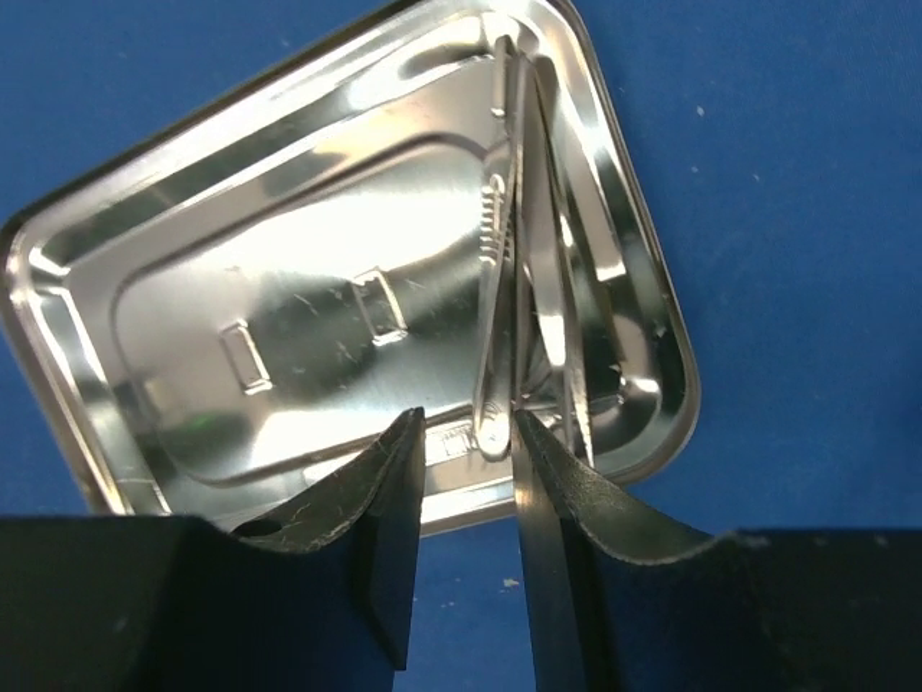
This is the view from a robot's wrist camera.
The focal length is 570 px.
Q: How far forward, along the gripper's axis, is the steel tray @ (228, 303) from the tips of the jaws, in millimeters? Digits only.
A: 67
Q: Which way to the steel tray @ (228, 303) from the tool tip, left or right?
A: left
